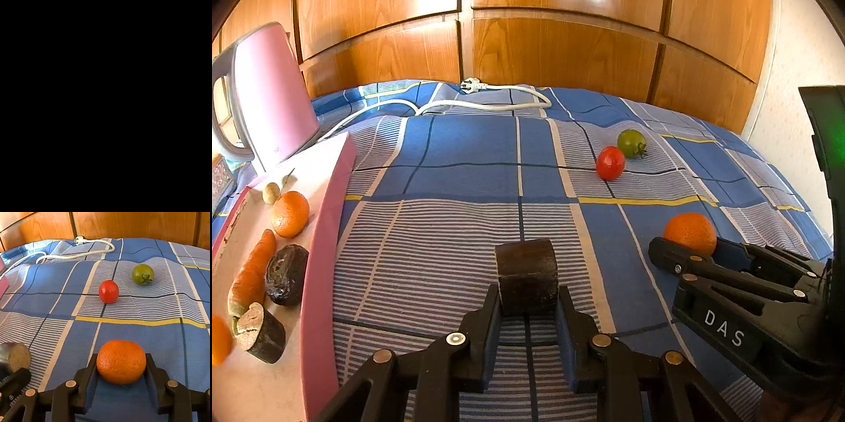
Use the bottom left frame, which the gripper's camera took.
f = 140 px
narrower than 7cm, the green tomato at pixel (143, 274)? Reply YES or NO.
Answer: YES
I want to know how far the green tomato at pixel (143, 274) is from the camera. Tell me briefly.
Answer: Around 18.3cm.
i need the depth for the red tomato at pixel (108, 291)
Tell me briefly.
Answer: Roughly 16.3cm from the viewpoint.
